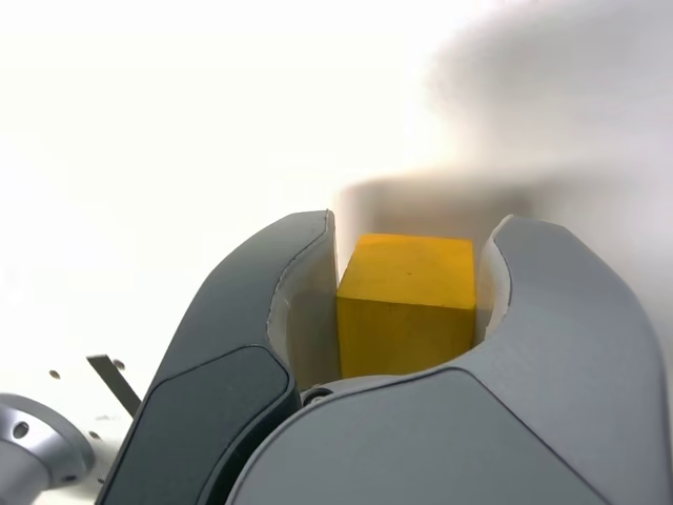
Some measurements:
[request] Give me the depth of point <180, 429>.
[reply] Roughly 63 mm from the viewpoint.
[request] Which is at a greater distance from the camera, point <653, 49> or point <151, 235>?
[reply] That would be point <151, 235>.
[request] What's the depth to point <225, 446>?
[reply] Roughly 60 mm.
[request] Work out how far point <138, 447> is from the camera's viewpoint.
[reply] It's about 62 mm away.
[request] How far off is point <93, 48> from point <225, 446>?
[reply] Roughly 184 mm.
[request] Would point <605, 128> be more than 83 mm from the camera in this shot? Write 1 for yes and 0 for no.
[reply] 1
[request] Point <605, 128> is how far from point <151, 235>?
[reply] I get 210 mm.
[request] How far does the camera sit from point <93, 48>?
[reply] That's 174 mm.
